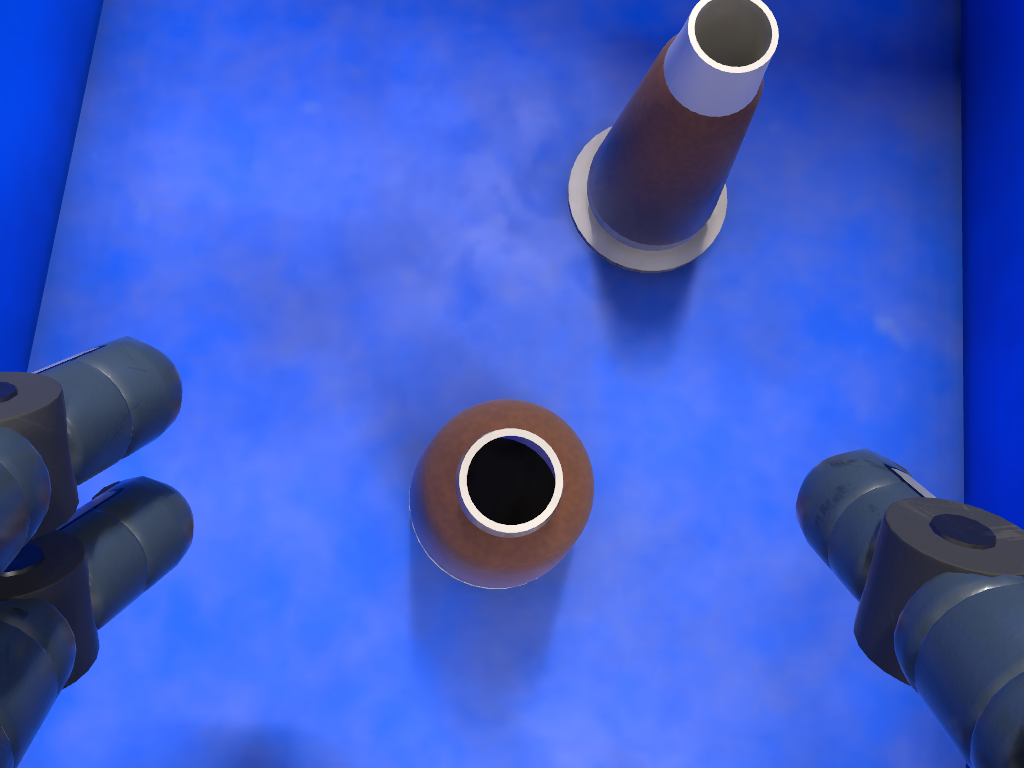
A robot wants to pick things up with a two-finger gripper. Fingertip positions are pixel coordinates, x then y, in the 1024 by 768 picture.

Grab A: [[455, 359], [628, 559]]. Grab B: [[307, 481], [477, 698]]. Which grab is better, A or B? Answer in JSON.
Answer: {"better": "A", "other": "misses"}

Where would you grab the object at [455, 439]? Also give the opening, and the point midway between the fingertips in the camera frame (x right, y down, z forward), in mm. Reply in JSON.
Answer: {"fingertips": [[411, 417], [597, 564]], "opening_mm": 69, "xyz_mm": [-2, 31, 244]}

